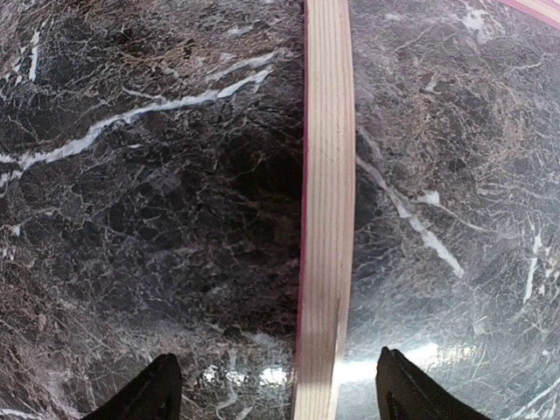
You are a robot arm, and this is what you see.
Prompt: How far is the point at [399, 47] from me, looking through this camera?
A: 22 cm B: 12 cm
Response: B: 12 cm

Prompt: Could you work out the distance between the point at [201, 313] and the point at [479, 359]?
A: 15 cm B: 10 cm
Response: A: 15 cm

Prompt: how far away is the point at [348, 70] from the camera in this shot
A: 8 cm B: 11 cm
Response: B: 11 cm

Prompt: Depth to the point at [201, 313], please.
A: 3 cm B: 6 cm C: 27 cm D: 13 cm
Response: D: 13 cm

